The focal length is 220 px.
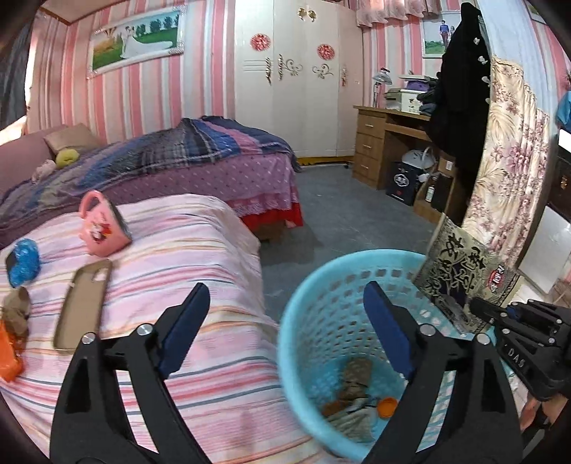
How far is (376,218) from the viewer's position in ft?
4.591

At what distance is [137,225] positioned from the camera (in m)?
0.315

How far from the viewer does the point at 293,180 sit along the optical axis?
922mm

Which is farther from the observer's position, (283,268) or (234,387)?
(283,268)

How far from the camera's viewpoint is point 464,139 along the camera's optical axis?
0.850 m

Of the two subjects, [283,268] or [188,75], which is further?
[188,75]

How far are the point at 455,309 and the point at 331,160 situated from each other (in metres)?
2.572

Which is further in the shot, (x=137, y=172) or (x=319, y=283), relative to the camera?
(x=137, y=172)

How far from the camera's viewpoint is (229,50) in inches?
76.64

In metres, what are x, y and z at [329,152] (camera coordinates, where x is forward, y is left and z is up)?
(2.503, -0.523, 0.888)

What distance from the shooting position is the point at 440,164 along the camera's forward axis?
119.4 centimetres

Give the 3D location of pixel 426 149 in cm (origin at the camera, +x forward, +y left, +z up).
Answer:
(136.4, -108.2, 59.7)

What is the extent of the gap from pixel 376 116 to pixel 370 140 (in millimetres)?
237

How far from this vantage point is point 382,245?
3.691ft

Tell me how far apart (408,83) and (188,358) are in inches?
89.05

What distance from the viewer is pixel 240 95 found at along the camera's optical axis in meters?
1.841

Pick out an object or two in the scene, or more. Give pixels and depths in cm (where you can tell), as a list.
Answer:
- striped bed (186, 250): 26.5 cm
- phone case (83, 303)
- crumpled brown scrap (16, 311)

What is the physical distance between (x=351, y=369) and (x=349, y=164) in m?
2.543
